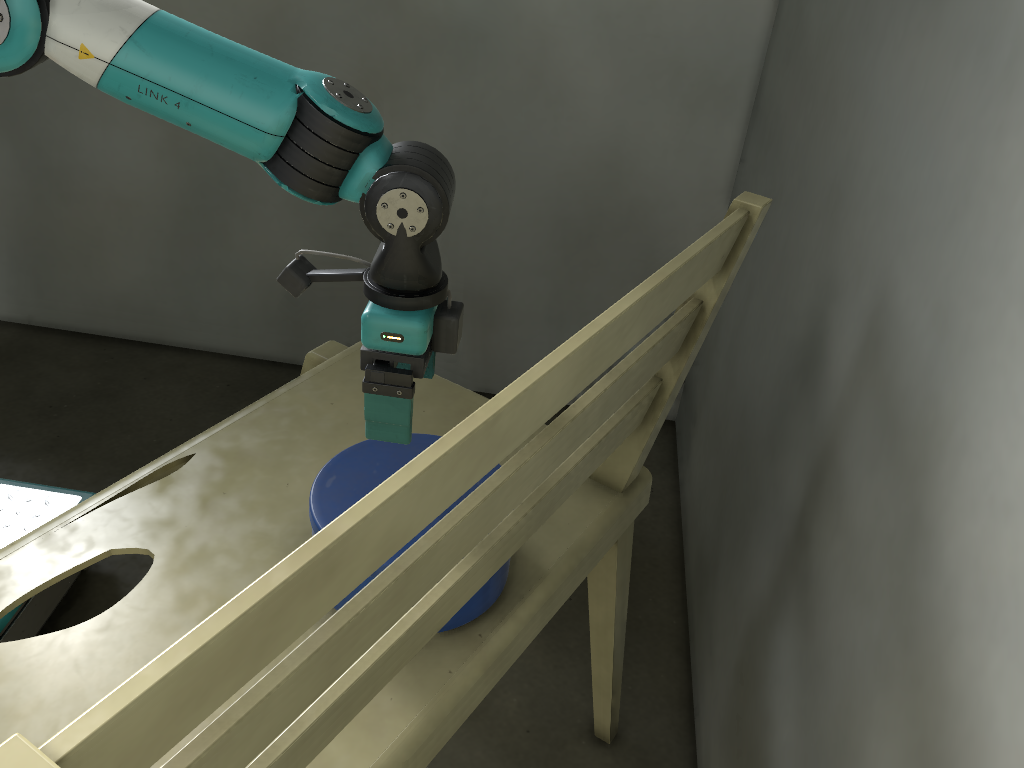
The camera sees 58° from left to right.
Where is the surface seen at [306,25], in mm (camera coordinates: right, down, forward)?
(-356, -621, 1591)

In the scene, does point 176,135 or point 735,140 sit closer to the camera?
point 735,140

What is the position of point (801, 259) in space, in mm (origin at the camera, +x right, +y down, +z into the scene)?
(348, -150, 1103)

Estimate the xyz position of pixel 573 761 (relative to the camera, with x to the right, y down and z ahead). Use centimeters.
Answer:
(8.3, 51.1, 124.3)

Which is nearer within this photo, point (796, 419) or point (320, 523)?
point (320, 523)

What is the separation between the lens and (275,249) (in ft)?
6.02

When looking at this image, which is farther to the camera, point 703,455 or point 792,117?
point 703,455

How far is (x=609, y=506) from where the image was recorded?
1030 mm

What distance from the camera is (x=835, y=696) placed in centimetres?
77.7

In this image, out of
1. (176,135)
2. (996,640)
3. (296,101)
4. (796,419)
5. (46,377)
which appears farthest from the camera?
(46,377)

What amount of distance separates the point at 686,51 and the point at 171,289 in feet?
3.70

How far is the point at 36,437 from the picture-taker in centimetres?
168.9

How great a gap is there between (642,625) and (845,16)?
3.014 feet

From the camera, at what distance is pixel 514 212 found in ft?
5.69

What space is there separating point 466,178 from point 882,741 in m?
1.27

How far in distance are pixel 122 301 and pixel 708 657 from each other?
139.5 cm

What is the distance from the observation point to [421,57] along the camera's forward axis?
1.60 meters

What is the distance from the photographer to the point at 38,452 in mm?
1655

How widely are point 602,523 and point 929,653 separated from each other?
0.43m

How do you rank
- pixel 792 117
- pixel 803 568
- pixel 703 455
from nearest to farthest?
1. pixel 803 568
2. pixel 792 117
3. pixel 703 455

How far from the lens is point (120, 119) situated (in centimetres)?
172.2

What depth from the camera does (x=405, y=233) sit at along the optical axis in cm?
69.2

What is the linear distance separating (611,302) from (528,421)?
1.25 meters
